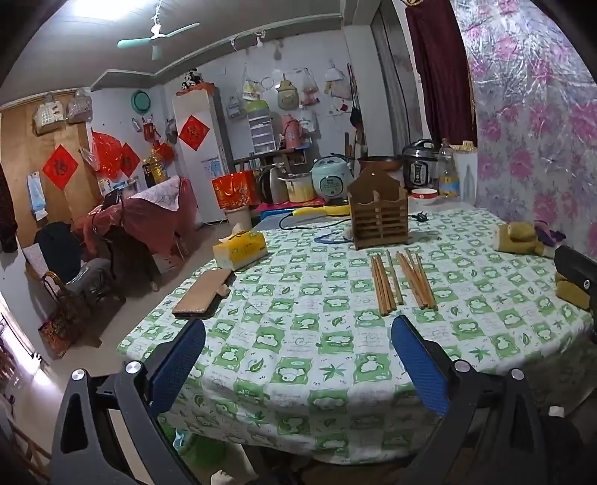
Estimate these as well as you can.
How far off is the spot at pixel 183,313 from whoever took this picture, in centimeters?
37.4 centimeters
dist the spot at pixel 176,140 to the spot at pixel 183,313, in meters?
3.205 meters
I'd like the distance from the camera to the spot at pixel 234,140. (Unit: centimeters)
260.4 centimeters
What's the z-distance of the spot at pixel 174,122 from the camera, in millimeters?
2517 millimeters
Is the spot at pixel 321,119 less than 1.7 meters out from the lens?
no
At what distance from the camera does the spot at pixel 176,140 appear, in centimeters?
261.4 centimeters
